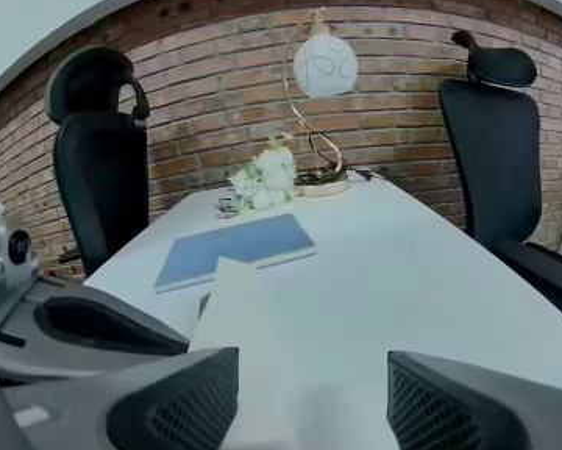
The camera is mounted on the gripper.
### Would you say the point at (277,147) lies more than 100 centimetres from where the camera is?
no

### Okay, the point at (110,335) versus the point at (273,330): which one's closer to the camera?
point at (110,335)

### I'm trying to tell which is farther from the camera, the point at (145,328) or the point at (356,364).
point at (356,364)

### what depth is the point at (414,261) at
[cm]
24.4

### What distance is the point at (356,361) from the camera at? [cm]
15.1

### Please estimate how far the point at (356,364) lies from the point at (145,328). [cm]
14.2

